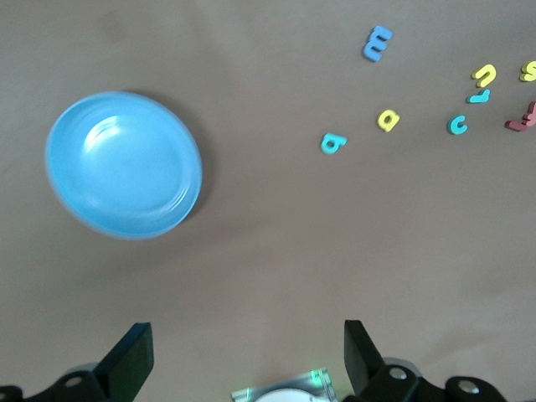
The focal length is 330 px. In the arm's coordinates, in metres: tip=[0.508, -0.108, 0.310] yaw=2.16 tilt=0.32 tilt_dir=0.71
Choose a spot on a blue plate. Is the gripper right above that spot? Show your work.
Blue plate: pixel (123, 161)
Spot straight below the gripper: (253, 160)
Gap right in the picture ≈ -0.178 m
Gap up in the picture ≈ 0.006 m
Picture right, in the arm's axes = (cos(yaw), sin(yaw)) = (cos(2.16), sin(2.16)) = (-0.556, 0.831)
Picture up, in the arm's axes = (-sin(yaw), cos(yaw)) = (-0.831, -0.556)
Move = gap right · picture right + gap up · picture up = -0.178 · (-0.556, 0.831) + 0.006 · (-0.831, -0.556) = (0.094, -0.151) m
Target = tip + move = (0.508, -0.108) + (0.094, -0.151) = (0.602, -0.259) m
Length of the move = √(0.094² + (-0.151)²) = 0.178 m
Lined up (within 0.02 m)? 0.178 ≥ 0.02, so no
